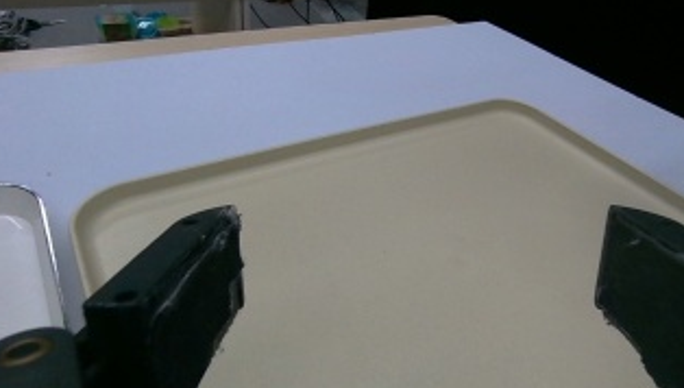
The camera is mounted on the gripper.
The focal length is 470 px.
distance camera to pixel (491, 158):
37.5 cm
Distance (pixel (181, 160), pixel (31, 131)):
10.5 cm
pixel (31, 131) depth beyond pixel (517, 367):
11.7 cm
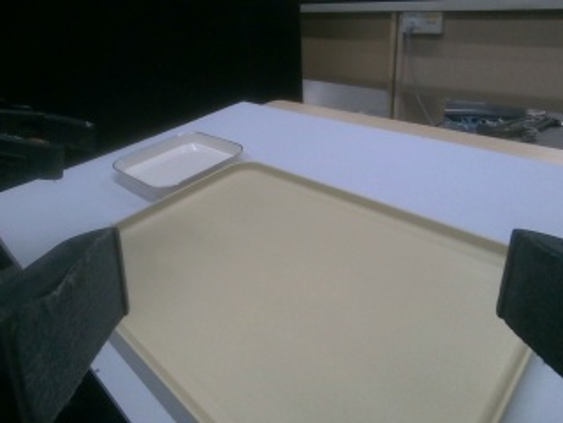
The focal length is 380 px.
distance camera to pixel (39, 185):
54.3 cm
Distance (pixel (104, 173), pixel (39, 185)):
9.3 cm
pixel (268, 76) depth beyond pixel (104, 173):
51.6 cm
